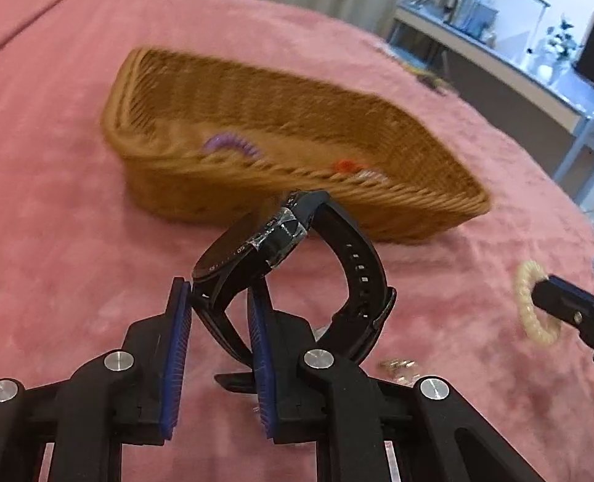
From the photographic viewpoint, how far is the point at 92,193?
0.212m

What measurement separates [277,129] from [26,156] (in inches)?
8.85

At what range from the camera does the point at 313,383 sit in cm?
7.6

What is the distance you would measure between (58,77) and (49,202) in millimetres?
200

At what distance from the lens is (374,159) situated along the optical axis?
38.4 centimetres

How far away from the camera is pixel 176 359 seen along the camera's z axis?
3.17 inches

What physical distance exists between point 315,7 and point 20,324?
218.5 cm

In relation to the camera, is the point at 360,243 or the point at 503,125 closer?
the point at 360,243

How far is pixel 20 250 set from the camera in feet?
0.526

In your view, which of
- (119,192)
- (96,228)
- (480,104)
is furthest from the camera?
(480,104)

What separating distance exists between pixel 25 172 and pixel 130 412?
8.36 inches

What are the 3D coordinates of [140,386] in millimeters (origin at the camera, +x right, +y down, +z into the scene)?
(-31, 31, 70)

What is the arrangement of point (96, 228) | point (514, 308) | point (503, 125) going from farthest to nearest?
point (503, 125) → point (514, 308) → point (96, 228)

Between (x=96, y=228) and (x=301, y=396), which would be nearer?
(x=301, y=396)

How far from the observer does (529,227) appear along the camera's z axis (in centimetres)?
44.6

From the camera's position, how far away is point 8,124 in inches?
8.71

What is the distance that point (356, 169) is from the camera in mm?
318

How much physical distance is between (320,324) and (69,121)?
9.66 inches

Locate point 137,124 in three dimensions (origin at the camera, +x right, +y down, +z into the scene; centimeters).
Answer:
(-10.4, -7.7, 22.6)

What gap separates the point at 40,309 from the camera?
0.476ft

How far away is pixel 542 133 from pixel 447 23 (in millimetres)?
1059

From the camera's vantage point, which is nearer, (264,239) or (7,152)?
(264,239)

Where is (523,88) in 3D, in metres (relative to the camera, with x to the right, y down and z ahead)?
(0.985, -0.582, 1.294)
